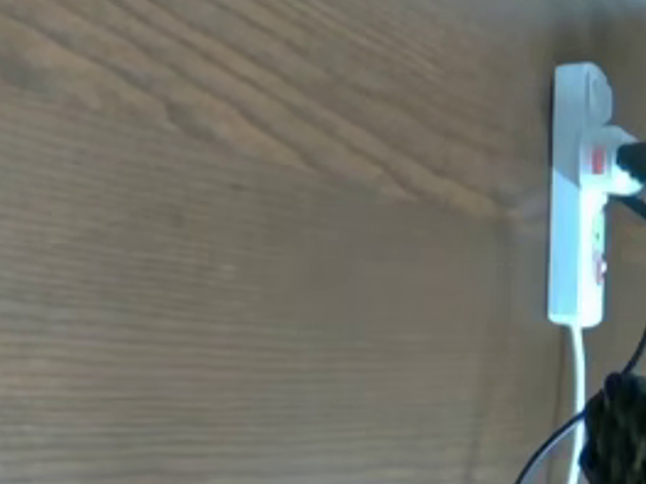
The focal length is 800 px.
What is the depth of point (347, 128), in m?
0.432
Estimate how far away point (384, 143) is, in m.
0.458
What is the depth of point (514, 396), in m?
0.563
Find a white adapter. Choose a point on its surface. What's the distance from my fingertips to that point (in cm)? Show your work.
Where the fingertips would meet: at (206, 418), depth ~ 9.5 cm
White adapter: at (588, 175), depth ~ 59.6 cm
Forward = object depth - fingertip depth = 59.6 - 9.5 = 50.1 cm
Right of the fingertips ~ 28.1 cm
Down from the fingertips ~ -0.4 cm
Straight-line distance = sqrt(forward**2 + right**2 + down**2) = sqrt(50.1**2 + 28.1**2 + (-0.4)**2) = 57.4 cm
